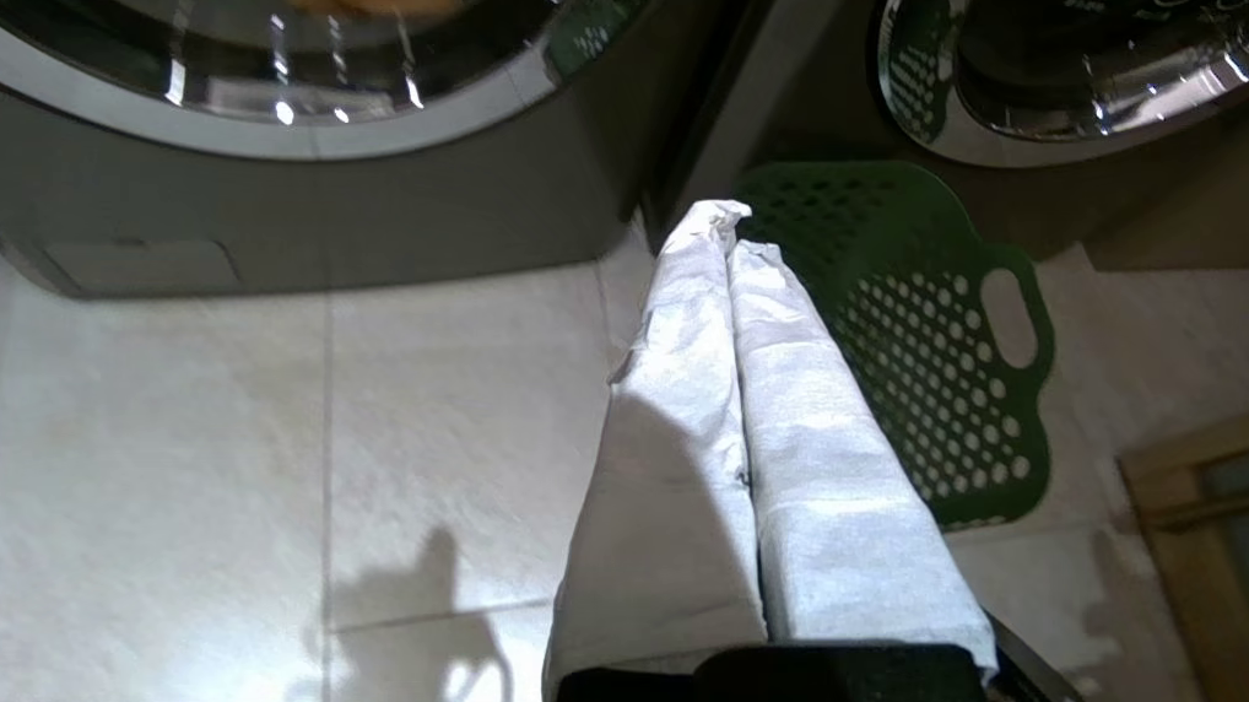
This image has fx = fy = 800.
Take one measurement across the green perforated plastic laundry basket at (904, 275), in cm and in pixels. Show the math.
Physical size ≈ 37.4 cm
Edges: (827, 163), (1047, 483)
Size in the image = √((1047 − 827)² + (483 − 163)²) = 388 px
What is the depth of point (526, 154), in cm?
78.7
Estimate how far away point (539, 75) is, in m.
0.686
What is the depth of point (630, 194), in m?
0.914
